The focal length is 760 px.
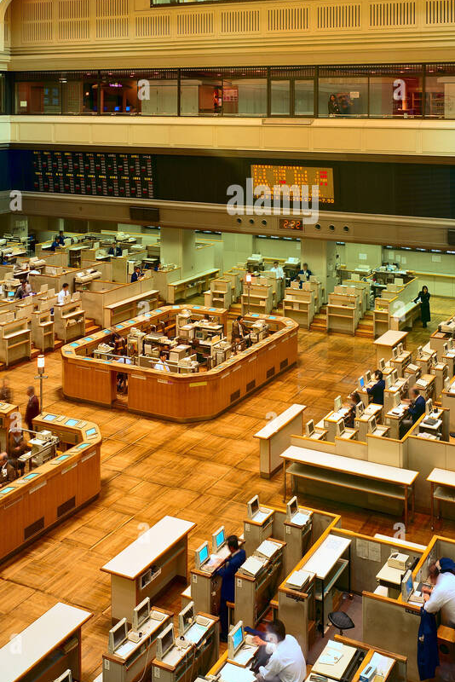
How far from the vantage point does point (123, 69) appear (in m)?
19.6

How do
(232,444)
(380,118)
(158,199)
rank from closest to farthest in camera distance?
(232,444) → (380,118) → (158,199)

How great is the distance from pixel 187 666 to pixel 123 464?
5.17m

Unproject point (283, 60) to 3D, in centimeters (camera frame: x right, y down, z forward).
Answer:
(130, -660, 1719)

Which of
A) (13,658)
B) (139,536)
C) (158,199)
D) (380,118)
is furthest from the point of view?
(158,199)

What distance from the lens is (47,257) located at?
2021 centimetres

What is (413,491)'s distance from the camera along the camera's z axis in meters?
9.99

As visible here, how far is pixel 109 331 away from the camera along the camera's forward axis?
14958mm

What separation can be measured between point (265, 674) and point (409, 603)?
5.02ft

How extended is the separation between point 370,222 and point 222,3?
6.57 meters

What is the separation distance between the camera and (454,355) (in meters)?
13.1

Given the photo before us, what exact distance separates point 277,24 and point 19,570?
518 inches

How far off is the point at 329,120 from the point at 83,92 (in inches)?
295

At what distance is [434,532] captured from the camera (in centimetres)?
939

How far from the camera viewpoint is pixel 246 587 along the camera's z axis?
25.0ft

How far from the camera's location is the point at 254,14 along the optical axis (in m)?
17.3

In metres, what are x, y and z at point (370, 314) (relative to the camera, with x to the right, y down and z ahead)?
(3.52, -0.67, 18.62)

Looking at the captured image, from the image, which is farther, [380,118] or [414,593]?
[380,118]

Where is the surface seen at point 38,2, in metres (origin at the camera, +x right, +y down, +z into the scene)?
(-5.26, -9.37, 20.39)

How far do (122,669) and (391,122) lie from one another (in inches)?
498

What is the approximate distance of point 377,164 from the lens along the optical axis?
53.2 ft

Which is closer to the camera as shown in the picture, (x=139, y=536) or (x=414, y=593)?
(x=414, y=593)

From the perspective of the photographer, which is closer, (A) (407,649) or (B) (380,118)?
(A) (407,649)
